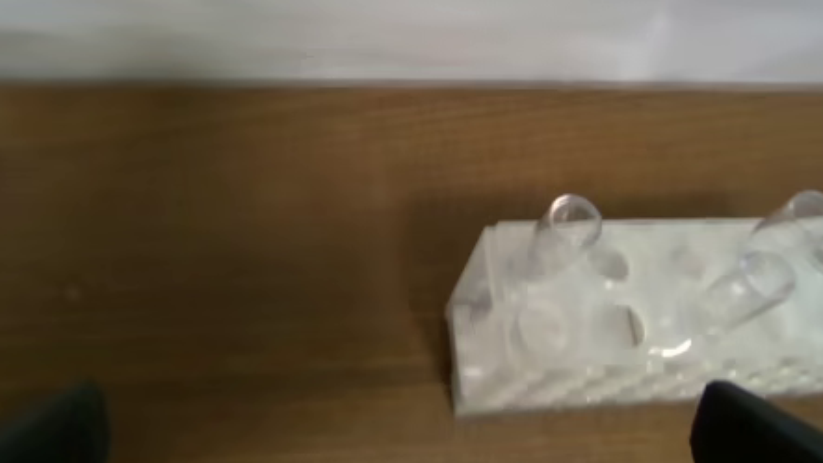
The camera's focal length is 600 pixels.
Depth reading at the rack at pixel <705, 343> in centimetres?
Looks like 22.3 cm.
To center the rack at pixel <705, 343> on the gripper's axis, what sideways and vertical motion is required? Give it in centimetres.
It's 11.1 cm right and 7.3 cm down in the gripper's frame.
